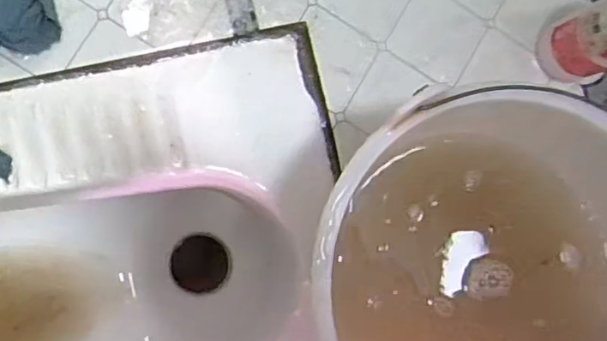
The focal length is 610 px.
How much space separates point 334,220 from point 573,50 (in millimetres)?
334

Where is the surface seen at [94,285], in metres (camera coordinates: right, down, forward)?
(-0.248, 0.137, 0.705)

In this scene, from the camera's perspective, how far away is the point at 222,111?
24.61 inches

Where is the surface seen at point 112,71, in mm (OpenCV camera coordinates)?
(-191, -99, 598)

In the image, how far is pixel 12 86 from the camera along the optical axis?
577 millimetres

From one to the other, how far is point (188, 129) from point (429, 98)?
0.910 ft

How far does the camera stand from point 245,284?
0.761m

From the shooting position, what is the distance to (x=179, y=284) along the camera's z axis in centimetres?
77.3

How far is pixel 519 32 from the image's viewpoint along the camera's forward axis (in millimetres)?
665

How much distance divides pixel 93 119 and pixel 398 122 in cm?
31.8

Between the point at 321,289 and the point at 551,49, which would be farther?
the point at 551,49

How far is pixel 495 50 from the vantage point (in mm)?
662

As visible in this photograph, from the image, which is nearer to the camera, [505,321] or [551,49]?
[505,321]

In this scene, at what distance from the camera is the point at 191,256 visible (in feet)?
2.557

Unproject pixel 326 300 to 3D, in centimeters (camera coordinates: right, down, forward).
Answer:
(1.5, 8.8, 41.8)

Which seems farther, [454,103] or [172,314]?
[172,314]

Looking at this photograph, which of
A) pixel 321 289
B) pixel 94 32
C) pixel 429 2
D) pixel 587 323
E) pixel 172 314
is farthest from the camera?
pixel 172 314

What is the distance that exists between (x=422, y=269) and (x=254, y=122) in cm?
23.0

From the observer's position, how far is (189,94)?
2.029ft

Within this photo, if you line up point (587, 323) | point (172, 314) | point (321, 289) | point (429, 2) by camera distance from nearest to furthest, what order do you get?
point (321, 289), point (587, 323), point (429, 2), point (172, 314)

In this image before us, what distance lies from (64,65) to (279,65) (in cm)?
21.5

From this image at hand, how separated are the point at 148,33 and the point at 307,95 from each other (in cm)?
17.2

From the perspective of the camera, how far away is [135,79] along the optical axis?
0.604 m
